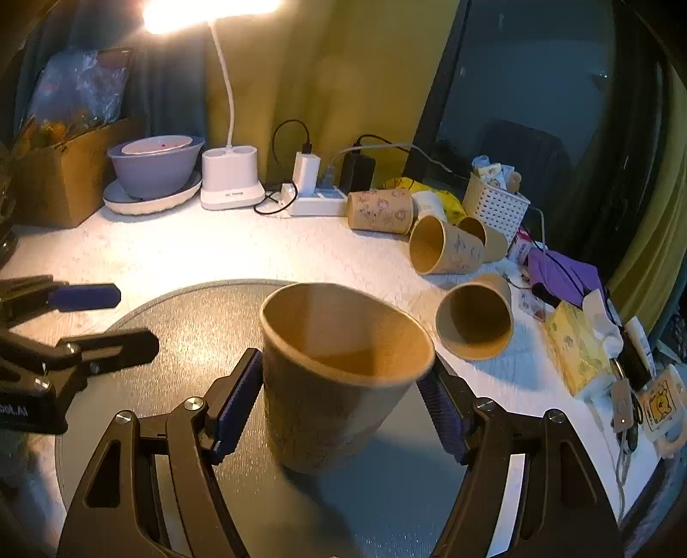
Q1. Which is nearest the camera out of the brown paper cup @ (x=339, y=378) and the power strip @ (x=318, y=202)?
A1. the brown paper cup

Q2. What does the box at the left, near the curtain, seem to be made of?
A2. It seems to be made of cardboard.

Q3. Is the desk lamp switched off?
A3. No, it's lit.

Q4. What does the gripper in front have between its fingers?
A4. It has a brown paper cup between its fingers.

Q5. What's the depth to the plate @ (x=154, y=205) in inches? No need to be exact.
A5. 11in

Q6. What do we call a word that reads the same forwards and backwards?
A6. It is called a palindrome.

Q7. So how far away from us is the round grey mat @ (x=193, y=309) in this picture in inches? No need to be exact.
A7. 8in

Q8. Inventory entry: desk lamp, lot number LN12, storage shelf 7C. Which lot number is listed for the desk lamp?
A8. LN12

Q9. is point (x=481, y=426) nearer to camera compared to point (x=450, y=204)
A9. yes

